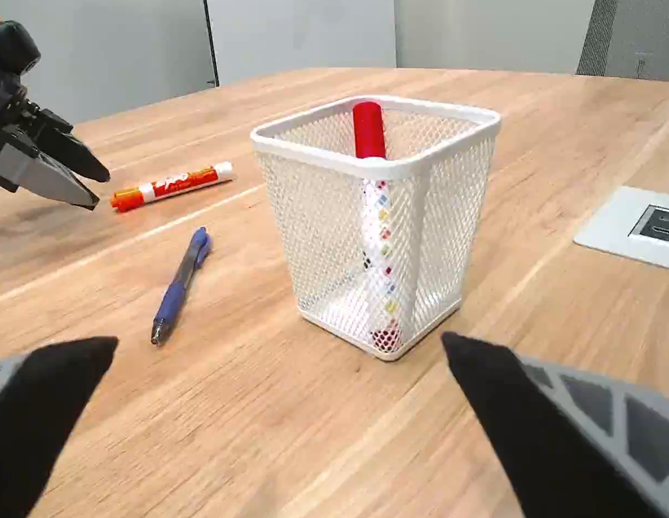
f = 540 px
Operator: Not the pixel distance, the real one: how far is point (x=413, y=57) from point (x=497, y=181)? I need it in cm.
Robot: approx 270.5 cm
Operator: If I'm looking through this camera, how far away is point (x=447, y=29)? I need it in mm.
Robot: Close to 2744 mm.
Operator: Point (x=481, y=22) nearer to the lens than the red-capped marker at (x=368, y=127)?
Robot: Nope
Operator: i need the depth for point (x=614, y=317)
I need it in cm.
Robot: 29.4 cm, roughly.
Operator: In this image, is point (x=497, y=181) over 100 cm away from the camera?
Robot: Nope
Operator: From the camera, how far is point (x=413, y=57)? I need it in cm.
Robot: About 294.1 cm.
